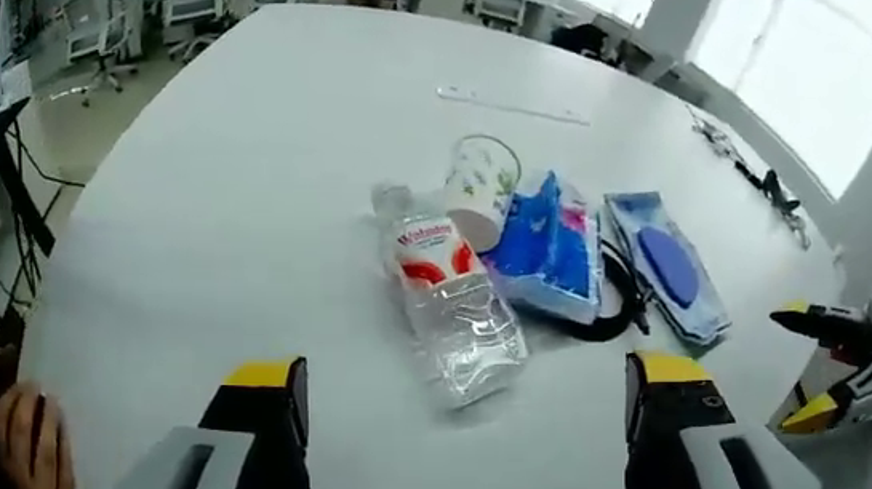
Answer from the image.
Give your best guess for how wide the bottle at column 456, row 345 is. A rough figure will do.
5 centimeters
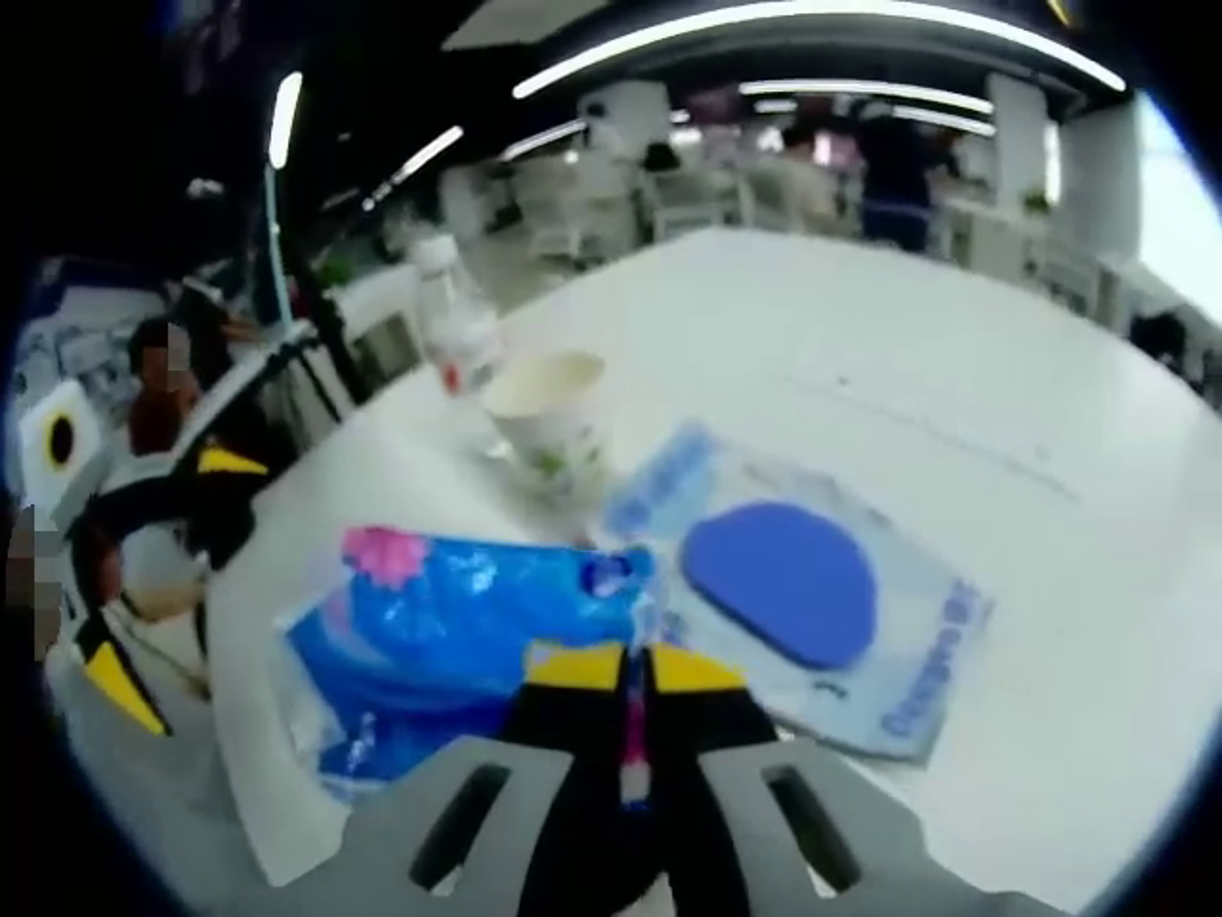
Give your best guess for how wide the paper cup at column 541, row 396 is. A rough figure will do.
6 centimeters
